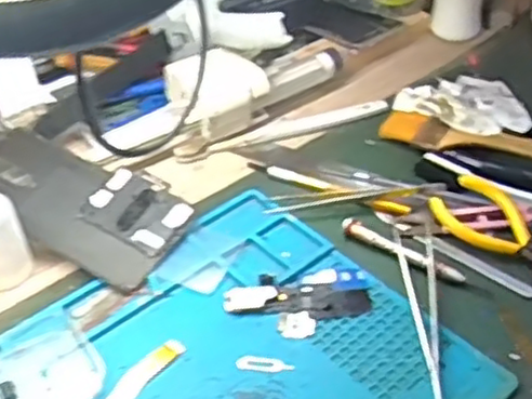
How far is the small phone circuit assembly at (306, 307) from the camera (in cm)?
49.1
